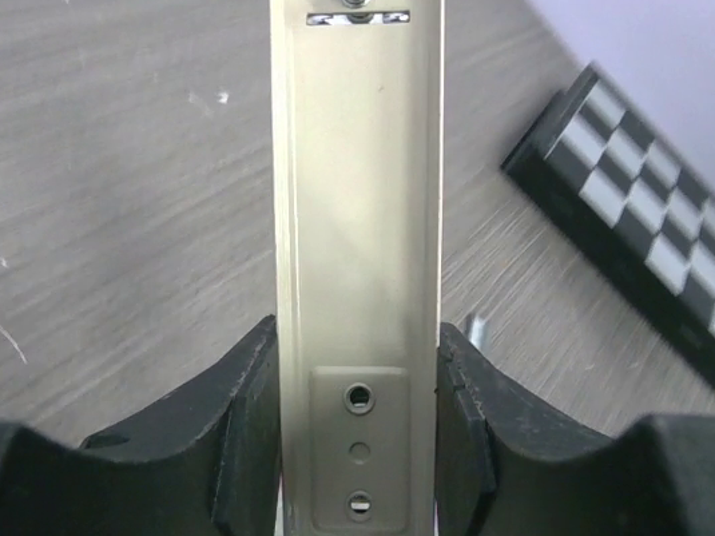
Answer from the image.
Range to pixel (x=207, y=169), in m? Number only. 0.310
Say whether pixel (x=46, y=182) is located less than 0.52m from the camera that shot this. Yes.
